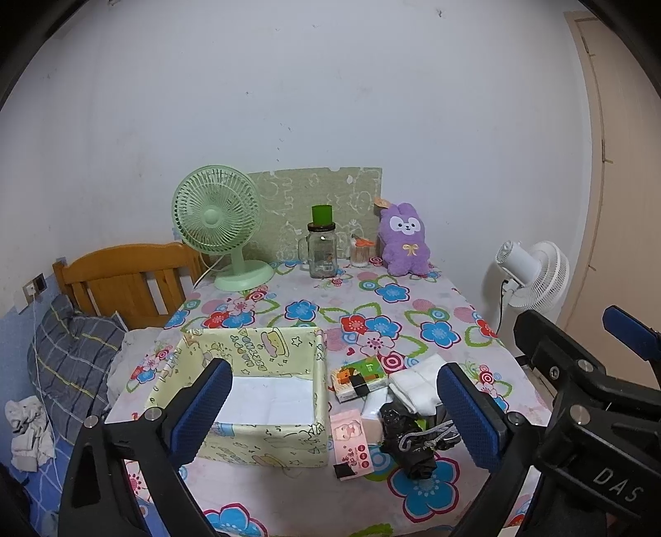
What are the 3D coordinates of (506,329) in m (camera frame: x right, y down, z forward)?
(0.863, 0.203, 1.043)

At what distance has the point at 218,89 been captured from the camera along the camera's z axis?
1.726 ft

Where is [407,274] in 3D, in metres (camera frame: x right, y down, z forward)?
(0.207, -0.040, 0.692)

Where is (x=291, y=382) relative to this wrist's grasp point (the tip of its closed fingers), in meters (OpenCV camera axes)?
(-0.062, 0.103, 0.224)

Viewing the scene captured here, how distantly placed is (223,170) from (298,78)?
38.3 centimetres

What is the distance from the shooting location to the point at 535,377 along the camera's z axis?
109.9 centimetres

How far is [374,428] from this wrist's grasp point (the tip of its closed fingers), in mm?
212

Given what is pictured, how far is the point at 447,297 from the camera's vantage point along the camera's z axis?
0.576 metres

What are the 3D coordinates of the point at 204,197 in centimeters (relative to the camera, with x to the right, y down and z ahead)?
(-28.0, -19.9, 47.8)

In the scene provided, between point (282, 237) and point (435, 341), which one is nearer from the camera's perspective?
point (435, 341)

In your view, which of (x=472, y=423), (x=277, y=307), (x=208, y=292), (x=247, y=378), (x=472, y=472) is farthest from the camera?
(x=208, y=292)

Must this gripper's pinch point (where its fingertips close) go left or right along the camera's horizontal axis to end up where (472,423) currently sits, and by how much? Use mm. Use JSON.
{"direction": "right", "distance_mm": 51}

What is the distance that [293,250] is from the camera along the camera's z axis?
798mm

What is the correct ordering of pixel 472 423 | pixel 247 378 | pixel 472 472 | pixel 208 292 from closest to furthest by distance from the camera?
pixel 472 423, pixel 472 472, pixel 247 378, pixel 208 292

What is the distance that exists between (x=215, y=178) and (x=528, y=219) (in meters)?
1.085

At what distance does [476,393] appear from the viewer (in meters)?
0.080

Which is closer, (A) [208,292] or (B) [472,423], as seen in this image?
(B) [472,423]

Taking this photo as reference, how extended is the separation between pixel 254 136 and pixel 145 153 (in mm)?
397

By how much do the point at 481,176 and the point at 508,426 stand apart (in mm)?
894

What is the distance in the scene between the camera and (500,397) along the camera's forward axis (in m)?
0.305

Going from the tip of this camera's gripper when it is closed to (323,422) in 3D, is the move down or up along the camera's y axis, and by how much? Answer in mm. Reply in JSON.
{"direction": "down", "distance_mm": 86}

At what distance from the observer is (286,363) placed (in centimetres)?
34.8

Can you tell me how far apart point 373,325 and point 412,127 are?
59.7 cm

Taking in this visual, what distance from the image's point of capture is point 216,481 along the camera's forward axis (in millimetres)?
215

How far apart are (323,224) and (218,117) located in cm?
47.5

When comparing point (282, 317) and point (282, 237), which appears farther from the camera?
point (282, 237)

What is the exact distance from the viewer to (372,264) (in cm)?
75.8
